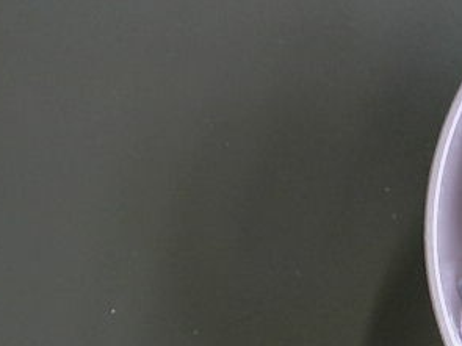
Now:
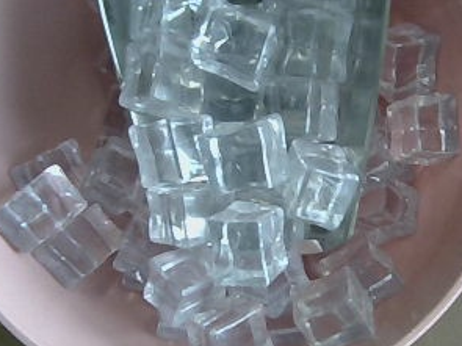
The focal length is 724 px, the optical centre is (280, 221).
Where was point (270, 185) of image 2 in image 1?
out of view
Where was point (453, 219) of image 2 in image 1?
out of view
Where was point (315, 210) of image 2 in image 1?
out of view
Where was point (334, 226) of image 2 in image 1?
out of view
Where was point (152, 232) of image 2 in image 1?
out of view
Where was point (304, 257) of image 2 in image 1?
out of view
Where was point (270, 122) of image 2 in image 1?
out of view
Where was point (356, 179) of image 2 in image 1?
out of view
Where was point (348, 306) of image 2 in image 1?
out of view
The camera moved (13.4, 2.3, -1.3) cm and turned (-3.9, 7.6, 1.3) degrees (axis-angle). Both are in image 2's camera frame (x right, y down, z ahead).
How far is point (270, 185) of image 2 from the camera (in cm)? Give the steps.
In image 1: out of view, so can't triangulate
Estimated depth ≈ 24.0 cm
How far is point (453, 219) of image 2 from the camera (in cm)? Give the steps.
In image 1: out of view, so can't triangulate
Estimated depth ≈ 26.6 cm
